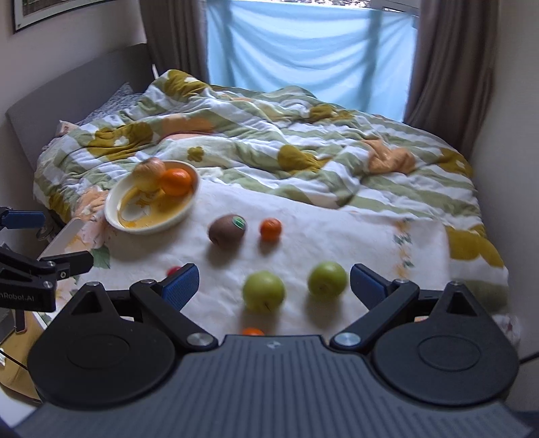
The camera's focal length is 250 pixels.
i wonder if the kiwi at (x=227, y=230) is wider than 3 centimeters Yes
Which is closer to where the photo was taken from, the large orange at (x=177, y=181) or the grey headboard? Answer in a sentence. Of the large orange at (x=177, y=181) and the grey headboard, nearest the camera position is the large orange.
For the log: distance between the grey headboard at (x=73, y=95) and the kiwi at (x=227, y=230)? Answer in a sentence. The grey headboard at (x=73, y=95) and the kiwi at (x=227, y=230) are 132.1 centimeters apart.
